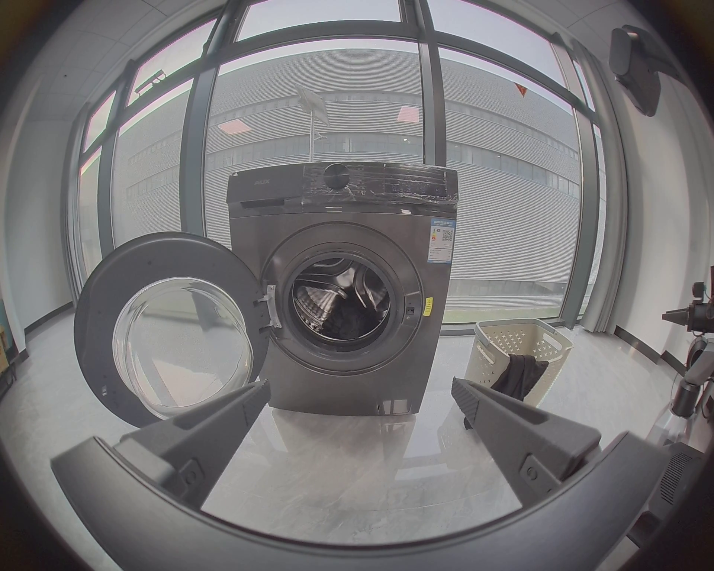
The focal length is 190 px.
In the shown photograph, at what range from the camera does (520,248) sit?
3.460 ft

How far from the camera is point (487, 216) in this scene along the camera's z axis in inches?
39.30

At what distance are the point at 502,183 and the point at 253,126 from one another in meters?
1.598

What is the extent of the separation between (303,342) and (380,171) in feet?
1.658

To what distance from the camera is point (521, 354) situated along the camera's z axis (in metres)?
0.697

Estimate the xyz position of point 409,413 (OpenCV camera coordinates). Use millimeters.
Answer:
(209, 500, 646)

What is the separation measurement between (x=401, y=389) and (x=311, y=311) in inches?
15.79

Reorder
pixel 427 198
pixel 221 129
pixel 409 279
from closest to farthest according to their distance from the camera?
pixel 427 198, pixel 409 279, pixel 221 129

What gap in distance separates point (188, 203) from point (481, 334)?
1692 millimetres

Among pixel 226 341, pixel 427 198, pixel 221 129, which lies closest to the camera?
pixel 226 341

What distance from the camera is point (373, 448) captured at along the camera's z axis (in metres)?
0.529

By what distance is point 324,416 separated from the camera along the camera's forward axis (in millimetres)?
653

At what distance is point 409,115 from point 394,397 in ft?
4.726

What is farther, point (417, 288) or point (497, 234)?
point (497, 234)

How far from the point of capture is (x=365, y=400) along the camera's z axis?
24.32 inches

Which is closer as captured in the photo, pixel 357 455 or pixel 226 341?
pixel 226 341

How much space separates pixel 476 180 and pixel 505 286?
74.4cm

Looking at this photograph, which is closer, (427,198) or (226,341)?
(226,341)

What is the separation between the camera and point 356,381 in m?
0.587

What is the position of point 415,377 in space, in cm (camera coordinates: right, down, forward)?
(19.7, 30.6, 58.2)

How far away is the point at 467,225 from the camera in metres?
1.024

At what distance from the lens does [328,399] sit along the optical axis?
620mm

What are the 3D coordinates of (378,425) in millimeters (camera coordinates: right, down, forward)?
(86, 529, 620)
